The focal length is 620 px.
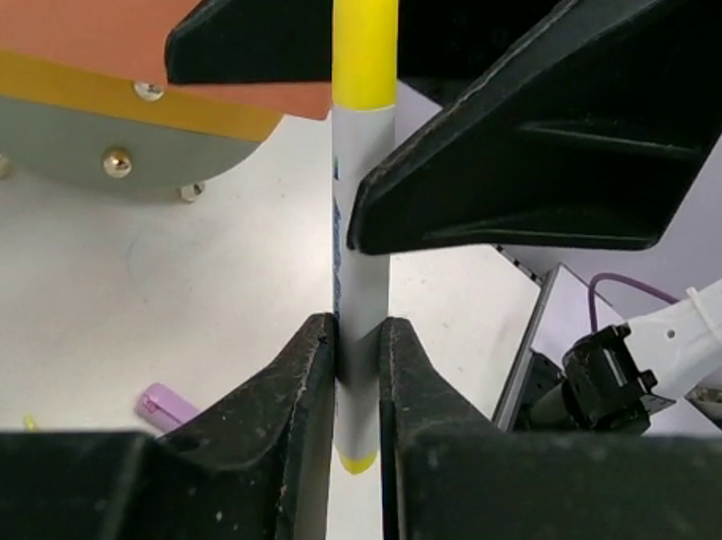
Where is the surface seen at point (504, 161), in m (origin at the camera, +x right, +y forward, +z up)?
(0.027, 0.113, 0.020)

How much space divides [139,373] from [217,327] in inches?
2.97

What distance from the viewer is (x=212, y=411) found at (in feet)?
0.294

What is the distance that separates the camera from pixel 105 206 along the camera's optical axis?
51.5 centimetres

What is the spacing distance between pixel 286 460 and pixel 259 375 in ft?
0.097

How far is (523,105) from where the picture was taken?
10.6cm

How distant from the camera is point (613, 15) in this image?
10.3cm

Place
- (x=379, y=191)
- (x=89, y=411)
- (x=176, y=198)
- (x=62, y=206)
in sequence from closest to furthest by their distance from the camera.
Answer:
(x=379, y=191), (x=89, y=411), (x=62, y=206), (x=176, y=198)

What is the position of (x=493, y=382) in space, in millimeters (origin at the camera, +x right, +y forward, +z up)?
(136, 632, -115)

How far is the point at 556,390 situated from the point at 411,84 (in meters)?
0.448

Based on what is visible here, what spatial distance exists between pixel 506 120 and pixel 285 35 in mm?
80

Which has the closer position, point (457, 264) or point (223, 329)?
point (223, 329)

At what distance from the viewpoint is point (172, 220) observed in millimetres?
545

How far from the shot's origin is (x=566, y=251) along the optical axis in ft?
2.700

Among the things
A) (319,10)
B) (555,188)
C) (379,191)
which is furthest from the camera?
(319,10)

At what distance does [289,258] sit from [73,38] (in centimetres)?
29.5

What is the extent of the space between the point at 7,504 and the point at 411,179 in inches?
3.20

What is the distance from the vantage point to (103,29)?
331mm

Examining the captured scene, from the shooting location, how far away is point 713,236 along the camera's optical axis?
2.366ft

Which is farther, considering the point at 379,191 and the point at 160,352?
the point at 160,352

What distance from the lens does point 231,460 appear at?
0.068 m

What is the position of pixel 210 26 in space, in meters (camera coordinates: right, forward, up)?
(-0.036, 0.150, 0.059)
